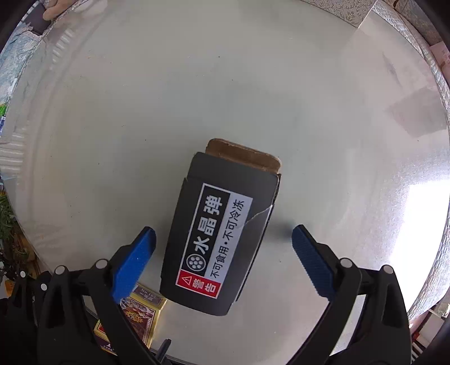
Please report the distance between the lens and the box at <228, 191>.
9.2 centimeters

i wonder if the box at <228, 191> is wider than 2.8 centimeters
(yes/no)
yes

